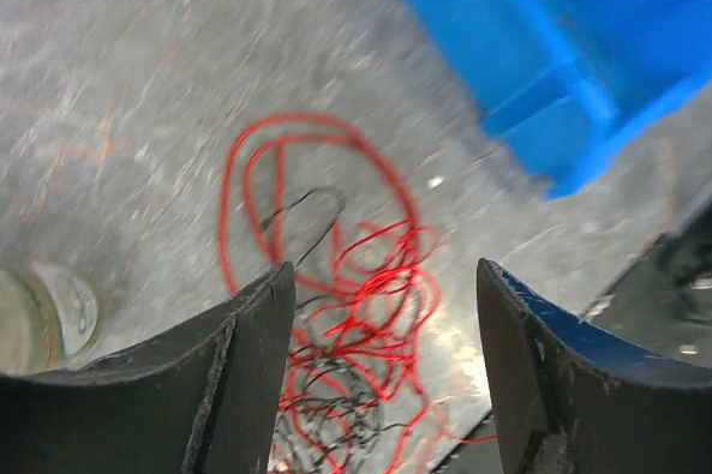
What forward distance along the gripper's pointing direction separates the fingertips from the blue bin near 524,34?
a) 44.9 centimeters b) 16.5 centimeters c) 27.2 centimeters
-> b
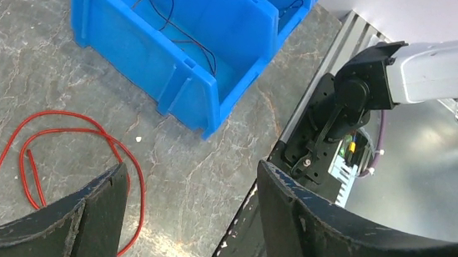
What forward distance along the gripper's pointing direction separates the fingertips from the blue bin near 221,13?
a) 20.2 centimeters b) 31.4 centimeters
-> b
